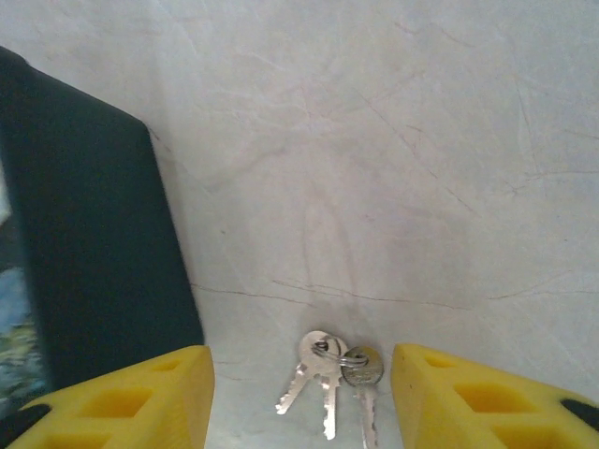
Is the box at (x=85, y=235) nearer than 0.07 meters to the camera or not? Write 1 for yes and 0 for no.
0

Which is further into the scene, the point at (x=157, y=160) or the key at (x=328, y=383)?
point at (x=157, y=160)

What depth would a depth sensor at the camera report for the point at (x=138, y=161) (metres)?
0.163

Next, the distance between the box at (x=85, y=235) and the key at (x=328, y=383). Give it in metres.
0.104

